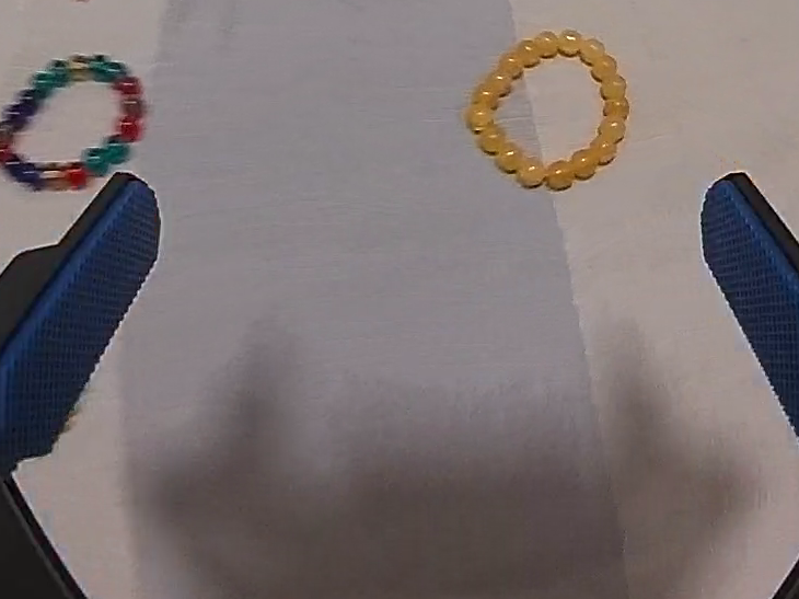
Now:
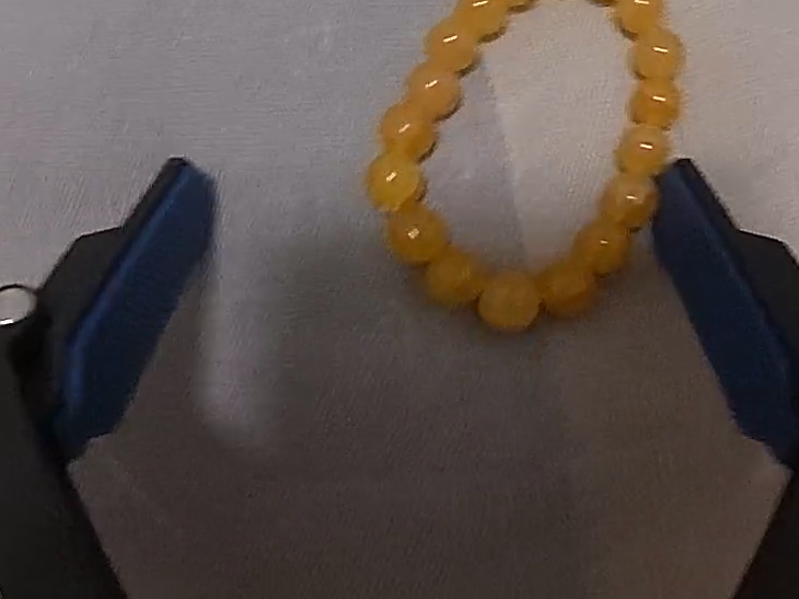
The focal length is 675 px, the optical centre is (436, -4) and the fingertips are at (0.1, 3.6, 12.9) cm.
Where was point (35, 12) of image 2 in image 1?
[277, 41]
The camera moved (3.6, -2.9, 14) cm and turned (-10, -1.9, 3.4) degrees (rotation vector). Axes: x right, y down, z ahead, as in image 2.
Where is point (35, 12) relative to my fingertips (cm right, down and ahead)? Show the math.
In image 1: (277, 41)
Lens distortion: too large to triangulate
Depth ≈ 13.5 cm
Right of the camera ≈ -9.2 cm
Down from the camera ≈ 0.4 cm
Offset = (right, down, depth) − fingertips = (-9.2, 0.4, 13.5) − (0.1, 3.6, 12.9) = (-9.3, -3.2, 0.6) cm
If I closed now, would that point be between the fingertips? no
